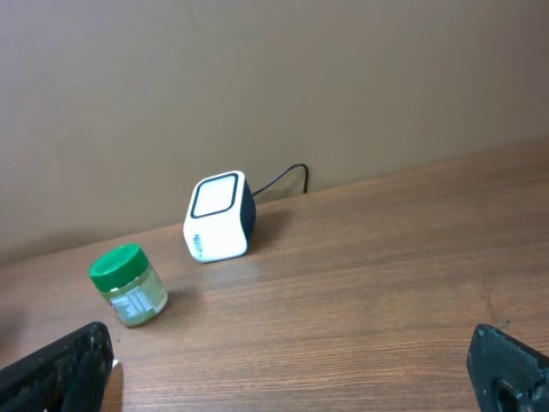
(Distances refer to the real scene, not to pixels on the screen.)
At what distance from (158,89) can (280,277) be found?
379mm

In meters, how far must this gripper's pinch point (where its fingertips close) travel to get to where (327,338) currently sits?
0.264

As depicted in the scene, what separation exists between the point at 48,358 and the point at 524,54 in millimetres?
619

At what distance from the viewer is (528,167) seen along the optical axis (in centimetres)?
47.7

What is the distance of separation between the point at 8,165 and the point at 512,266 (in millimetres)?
862

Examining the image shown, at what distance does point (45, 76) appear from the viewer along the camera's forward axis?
642 mm

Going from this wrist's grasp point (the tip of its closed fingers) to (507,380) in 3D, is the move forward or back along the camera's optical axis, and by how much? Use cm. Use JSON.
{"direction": "back", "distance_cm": 1.8}

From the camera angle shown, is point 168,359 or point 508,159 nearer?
point 168,359

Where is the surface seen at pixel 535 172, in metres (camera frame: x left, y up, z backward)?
(-0.338, 0.044, -0.461)

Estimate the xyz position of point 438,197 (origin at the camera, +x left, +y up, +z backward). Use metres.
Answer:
(-0.221, 0.012, -0.489)

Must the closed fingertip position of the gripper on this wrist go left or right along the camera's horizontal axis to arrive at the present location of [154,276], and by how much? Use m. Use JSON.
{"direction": "left", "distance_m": 0.152}

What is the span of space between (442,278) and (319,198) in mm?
280

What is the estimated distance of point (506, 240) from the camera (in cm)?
37.1

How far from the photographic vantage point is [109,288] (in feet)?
1.434

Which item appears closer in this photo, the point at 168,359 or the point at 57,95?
the point at 168,359

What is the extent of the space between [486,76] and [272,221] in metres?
0.379

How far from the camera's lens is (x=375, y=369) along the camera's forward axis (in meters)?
0.294

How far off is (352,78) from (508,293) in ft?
1.206

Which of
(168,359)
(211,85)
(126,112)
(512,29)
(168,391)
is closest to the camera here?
(168,391)

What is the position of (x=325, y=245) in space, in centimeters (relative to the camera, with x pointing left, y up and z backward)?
(-6.6, -5.1, -47.9)

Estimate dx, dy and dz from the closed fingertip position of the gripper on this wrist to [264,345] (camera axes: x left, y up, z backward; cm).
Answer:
(1.3, -10.0, -26.5)

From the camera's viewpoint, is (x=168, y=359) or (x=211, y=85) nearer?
(x=168, y=359)

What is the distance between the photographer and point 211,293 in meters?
0.472

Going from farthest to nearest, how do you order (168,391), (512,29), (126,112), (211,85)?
(126,112) → (211,85) → (512,29) → (168,391)

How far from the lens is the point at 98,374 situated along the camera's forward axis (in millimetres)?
91

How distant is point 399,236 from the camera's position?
442 mm

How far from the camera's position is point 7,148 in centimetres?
72.7
